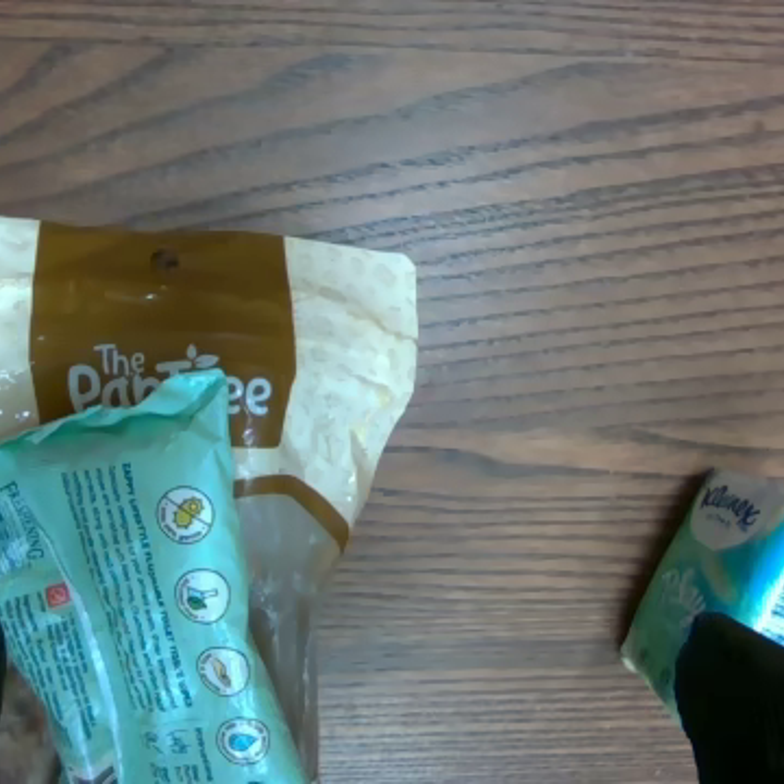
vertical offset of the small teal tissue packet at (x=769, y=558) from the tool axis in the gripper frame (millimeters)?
Shift 55 millimeters down.

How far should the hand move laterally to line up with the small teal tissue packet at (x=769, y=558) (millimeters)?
Something like 122 millimeters right.

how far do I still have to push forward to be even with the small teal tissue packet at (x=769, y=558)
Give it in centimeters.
That'd be 8.4 centimeters.

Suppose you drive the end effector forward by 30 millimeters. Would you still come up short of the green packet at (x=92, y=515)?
Yes.

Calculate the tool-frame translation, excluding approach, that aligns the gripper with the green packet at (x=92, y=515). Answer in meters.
Shift 0.054 meters left and 0.023 meters down.

